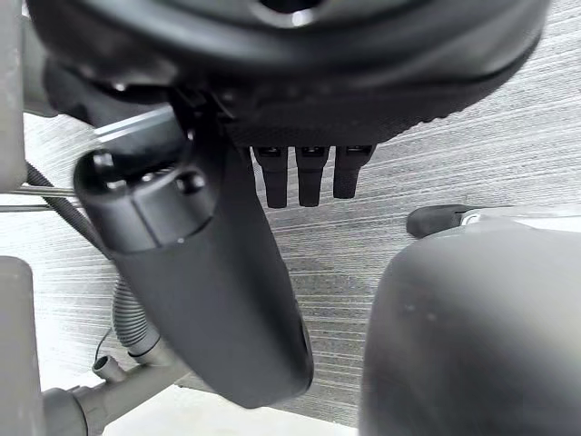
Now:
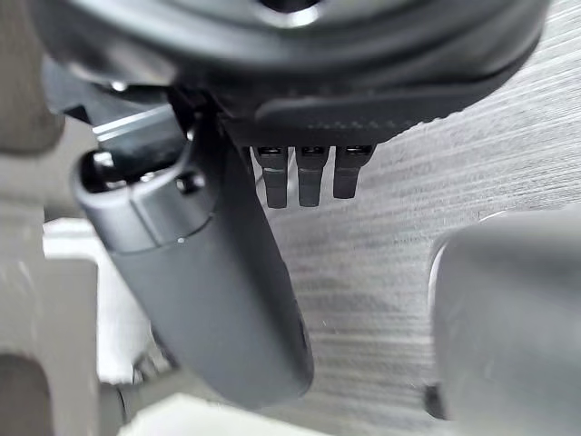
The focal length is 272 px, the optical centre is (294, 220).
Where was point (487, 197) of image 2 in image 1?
[475, 180]
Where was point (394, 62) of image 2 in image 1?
on the gripper
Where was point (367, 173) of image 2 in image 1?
hidden
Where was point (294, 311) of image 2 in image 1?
on the gripper
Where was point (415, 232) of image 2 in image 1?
[400, 214]
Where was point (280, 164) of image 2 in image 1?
on the gripper
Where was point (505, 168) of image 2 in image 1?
[496, 151]
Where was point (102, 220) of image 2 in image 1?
on the gripper
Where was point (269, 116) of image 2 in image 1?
on the gripper
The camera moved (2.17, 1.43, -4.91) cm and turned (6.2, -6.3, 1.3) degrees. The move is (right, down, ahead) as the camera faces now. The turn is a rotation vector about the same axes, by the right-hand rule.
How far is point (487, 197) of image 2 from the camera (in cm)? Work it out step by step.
Match in image 1: (475, 180)
Lens distortion: small
Without the rotation = (475, 180) rotated by (-6.2, 6.3, -1.3) degrees = (519, 203)
Parallax in x = 519 - 487 = 32 px
Pixels from centre = 519 - 294 = 225 px
Depth = (focal length * move right - pixels from centre * move ahead) / parallax = (272 * 2.17 - 225 * (-4.91)) / 32 = (590.24 - (-1104.75)) / 32 = 1694.99 / 32 = 53.0 cm
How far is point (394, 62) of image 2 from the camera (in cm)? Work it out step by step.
Match in image 1: it moves with the camera, so can't triangulate
Depth by eye ≈ 4.4 cm
